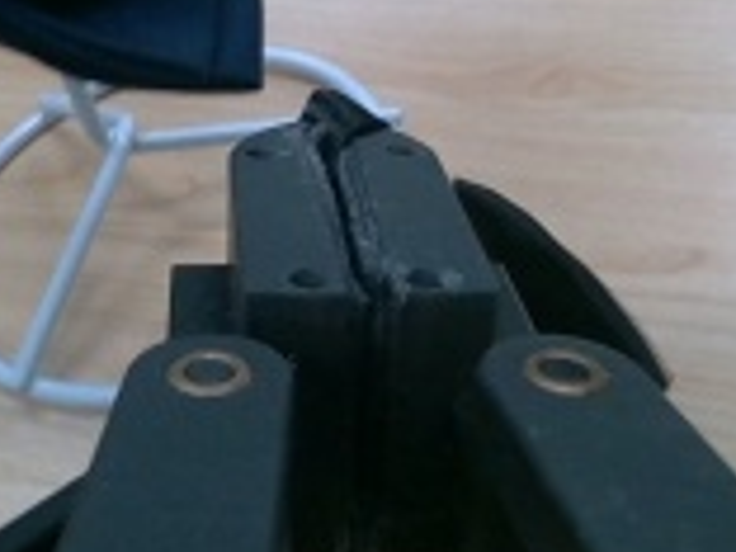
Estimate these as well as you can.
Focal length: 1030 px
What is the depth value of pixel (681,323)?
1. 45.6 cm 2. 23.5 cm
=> 2.
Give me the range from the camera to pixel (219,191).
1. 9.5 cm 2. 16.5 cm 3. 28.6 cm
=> 3.
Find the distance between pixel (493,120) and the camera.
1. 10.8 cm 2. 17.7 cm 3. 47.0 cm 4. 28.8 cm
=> 4.
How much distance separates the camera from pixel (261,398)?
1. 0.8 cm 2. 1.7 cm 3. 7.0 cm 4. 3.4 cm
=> 3.
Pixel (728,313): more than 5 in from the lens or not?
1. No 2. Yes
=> 2.
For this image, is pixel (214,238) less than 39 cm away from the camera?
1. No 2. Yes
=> 2.
